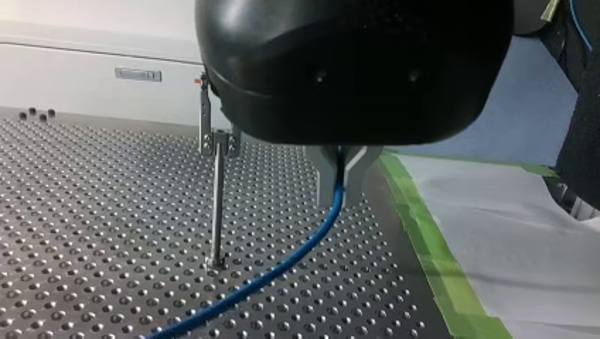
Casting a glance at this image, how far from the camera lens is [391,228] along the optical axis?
0.489 metres

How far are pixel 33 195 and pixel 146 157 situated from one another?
6.10 inches

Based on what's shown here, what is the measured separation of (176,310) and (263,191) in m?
0.232

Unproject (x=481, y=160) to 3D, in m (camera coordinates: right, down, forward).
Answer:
(0.323, -0.041, 0.786)

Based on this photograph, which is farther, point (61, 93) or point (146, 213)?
point (61, 93)

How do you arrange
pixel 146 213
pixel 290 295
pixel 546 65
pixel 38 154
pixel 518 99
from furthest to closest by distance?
pixel 546 65 → pixel 518 99 → pixel 38 154 → pixel 146 213 → pixel 290 295

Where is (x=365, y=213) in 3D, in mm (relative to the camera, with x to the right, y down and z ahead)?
(73, 37, 513)

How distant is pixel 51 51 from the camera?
43.01 inches

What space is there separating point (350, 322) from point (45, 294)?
9.17 inches

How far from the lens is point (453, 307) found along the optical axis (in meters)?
0.371

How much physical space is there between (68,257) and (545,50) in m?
1.152

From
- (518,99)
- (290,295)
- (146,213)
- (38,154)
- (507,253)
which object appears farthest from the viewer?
(518,99)

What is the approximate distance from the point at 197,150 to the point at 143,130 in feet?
0.383

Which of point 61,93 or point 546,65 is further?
point 61,93

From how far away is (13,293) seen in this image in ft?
1.056

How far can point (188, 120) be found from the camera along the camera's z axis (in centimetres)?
119.0

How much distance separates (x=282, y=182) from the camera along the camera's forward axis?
22.19 inches

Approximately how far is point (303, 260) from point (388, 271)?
0.082 meters

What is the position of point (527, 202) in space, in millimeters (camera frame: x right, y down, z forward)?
(338, 30, 657)

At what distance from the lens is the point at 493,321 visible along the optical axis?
0.361 metres

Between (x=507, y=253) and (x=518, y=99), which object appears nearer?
(x=507, y=253)

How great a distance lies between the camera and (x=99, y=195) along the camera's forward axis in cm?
47.3

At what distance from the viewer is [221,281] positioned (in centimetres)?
36.7
